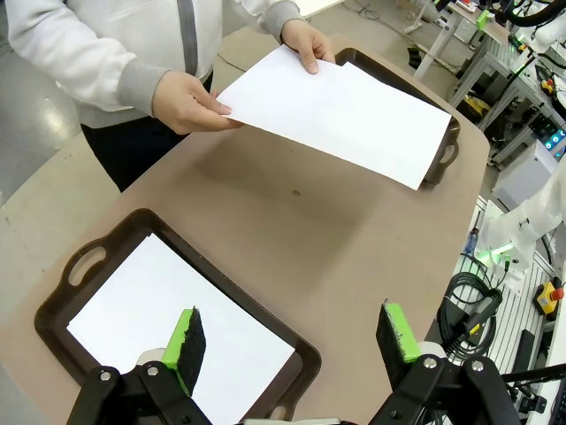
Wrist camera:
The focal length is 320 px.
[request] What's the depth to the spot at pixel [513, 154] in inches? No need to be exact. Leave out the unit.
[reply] 80
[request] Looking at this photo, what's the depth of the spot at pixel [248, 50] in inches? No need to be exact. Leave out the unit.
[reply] 82
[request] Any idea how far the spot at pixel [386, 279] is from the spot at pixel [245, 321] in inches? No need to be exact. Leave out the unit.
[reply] 11
